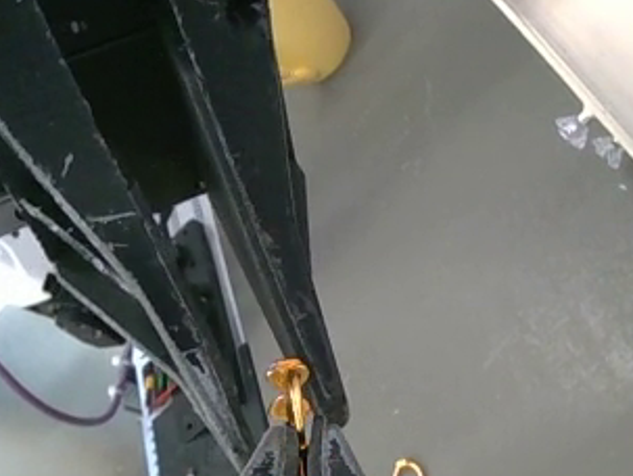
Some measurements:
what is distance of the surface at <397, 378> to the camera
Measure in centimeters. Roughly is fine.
51 cm

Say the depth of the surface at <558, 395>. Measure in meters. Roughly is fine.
0.43 m

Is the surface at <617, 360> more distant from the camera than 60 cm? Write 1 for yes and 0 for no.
0

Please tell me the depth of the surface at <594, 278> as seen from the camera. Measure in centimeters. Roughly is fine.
44 cm

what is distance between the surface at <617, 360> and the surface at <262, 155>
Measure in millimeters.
310 mm

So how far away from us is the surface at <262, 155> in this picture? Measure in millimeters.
159 mm

